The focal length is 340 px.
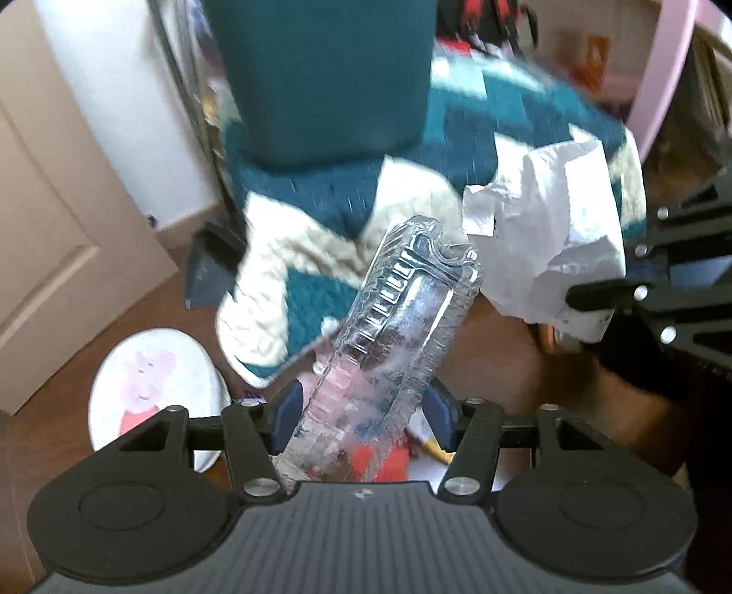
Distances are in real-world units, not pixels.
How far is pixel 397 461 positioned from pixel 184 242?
2.352 feet

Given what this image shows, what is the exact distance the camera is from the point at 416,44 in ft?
0.775

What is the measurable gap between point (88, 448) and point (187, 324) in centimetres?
38.6

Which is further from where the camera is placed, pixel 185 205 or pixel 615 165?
pixel 185 205

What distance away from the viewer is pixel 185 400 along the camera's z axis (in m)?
0.433

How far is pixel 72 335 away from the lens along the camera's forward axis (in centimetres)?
61.7

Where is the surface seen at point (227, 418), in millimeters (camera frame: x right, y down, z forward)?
(-39, 34, 92)

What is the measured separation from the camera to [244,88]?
0.797 ft

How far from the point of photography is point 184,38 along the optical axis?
399 mm

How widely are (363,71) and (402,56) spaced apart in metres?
0.038

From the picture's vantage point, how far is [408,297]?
5.13 inches

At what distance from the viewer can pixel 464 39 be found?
1.630ft

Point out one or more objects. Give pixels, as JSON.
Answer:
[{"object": "clear tray", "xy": [389, 347]}, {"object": "tissue", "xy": [545, 237]}]

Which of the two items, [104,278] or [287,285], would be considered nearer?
[287,285]

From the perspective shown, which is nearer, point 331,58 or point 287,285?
point 331,58

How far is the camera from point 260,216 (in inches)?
11.67

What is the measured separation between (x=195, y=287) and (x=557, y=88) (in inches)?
32.93

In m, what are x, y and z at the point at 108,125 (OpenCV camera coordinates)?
(-0.501, -0.354, 0.477)
